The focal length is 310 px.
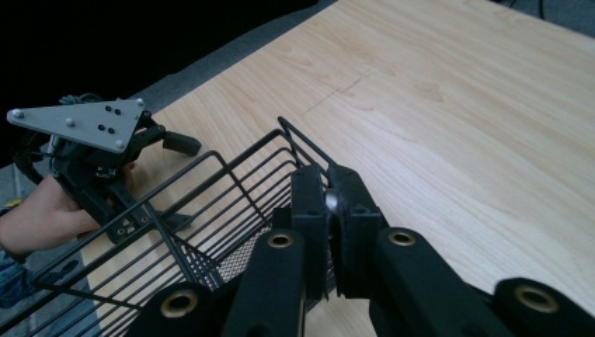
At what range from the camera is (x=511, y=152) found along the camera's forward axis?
293 millimetres

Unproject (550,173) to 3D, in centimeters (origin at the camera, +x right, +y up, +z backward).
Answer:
(23.2, -0.4, -27.6)

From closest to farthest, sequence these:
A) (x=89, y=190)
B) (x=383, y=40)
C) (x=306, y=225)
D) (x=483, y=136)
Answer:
(x=306, y=225) → (x=89, y=190) → (x=483, y=136) → (x=383, y=40)

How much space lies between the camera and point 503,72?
0.345 meters

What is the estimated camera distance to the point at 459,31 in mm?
392

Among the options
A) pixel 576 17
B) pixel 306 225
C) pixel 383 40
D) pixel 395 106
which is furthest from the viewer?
pixel 576 17

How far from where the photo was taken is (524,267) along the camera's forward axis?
0.789ft

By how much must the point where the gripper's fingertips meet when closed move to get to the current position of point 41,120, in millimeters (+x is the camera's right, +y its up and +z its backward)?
(-186, 43, -98)

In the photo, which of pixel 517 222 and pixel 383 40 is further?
pixel 383 40

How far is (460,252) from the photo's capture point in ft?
0.837

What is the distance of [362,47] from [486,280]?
12.26 inches

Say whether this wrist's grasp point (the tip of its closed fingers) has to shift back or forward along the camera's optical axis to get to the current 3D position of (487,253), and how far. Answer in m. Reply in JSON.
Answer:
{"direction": "forward", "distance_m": 0.138}

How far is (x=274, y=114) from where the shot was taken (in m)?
0.377

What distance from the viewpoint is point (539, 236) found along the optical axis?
9.83 inches

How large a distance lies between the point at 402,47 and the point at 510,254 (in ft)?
0.908

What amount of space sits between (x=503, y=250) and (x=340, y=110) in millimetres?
213

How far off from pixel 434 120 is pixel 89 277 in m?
0.397

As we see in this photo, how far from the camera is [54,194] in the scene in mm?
294

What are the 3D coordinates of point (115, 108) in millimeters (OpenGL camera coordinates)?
(-150, 51, -252)

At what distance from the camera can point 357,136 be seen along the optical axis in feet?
1.103

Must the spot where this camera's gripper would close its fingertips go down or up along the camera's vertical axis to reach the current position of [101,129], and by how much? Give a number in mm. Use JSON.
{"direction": "up", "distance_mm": 40}

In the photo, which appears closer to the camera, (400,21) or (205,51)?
(400,21)

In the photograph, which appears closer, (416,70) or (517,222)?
(517,222)

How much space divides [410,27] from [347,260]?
424 millimetres

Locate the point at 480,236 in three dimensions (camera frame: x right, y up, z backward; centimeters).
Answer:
(15.7, -5.7, -25.8)

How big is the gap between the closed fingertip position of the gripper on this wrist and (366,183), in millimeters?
202

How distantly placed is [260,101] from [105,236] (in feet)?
0.771
